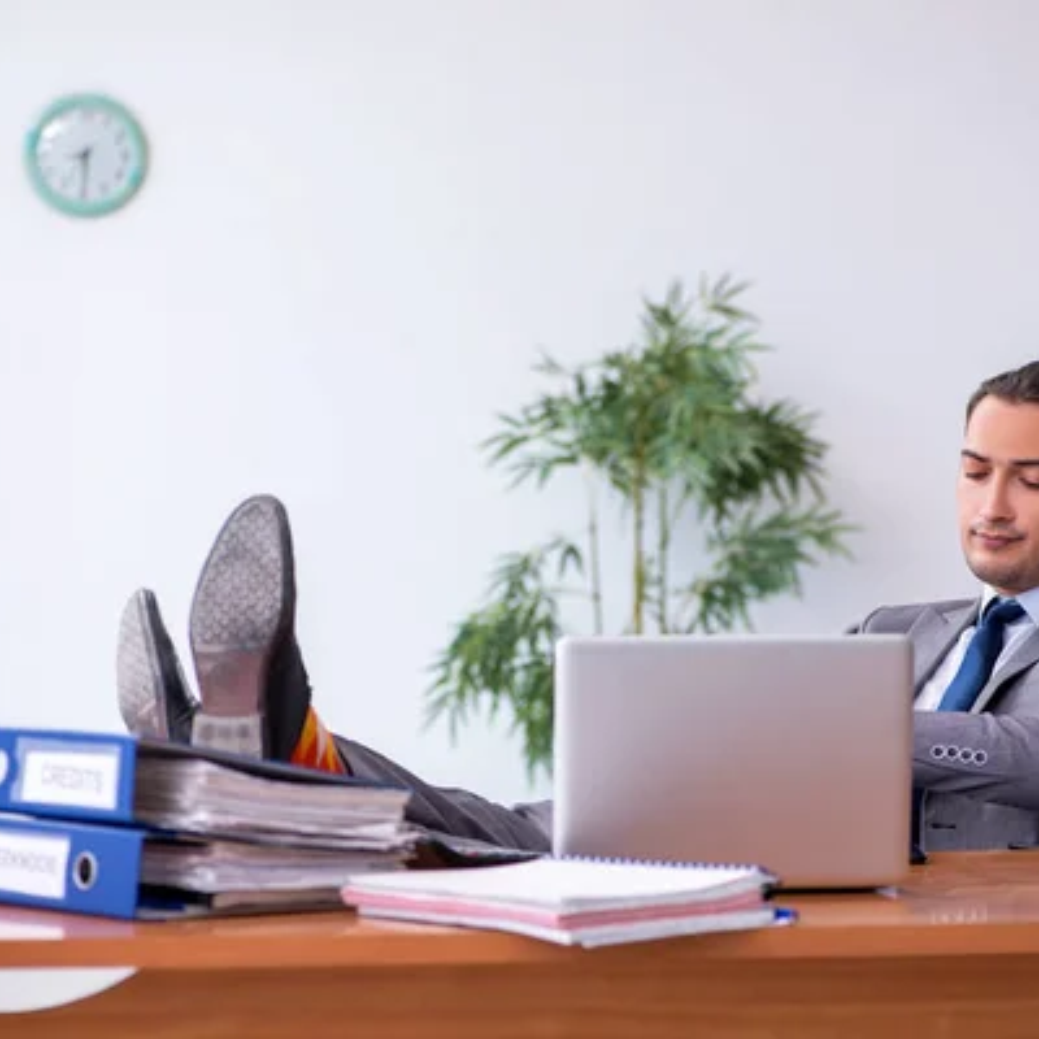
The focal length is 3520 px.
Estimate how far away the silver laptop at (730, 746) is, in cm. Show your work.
Edges: (552, 762), (911, 762)
Actual size ≈ 31.0 cm
Size in the image = 911 - 552 = 359 px
Distance = focal length * actual size / size in the image = 3520 * 31.0 / 359 = 304.0 cm
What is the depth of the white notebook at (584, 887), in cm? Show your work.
Edges: (344, 884), (770, 884)
Actual size ≈ 34.7 cm
Size in the image = 770 - 344 = 426 px
Distance = focal length * actual size / size in the image = 3520 * 34.7 / 426 = 286.7 cm
